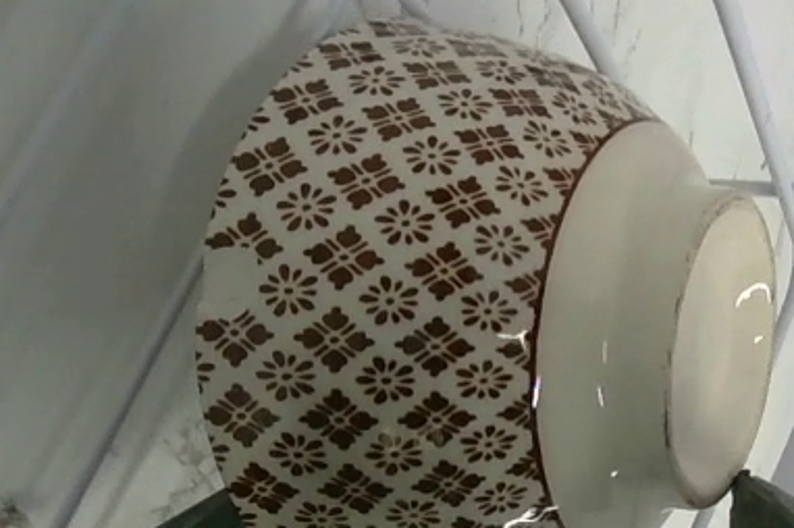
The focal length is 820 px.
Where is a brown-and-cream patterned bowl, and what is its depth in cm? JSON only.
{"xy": [485, 317], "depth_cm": 10.5}
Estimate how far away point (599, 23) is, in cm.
23.5
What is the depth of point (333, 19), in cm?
16.2
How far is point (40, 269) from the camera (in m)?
0.134
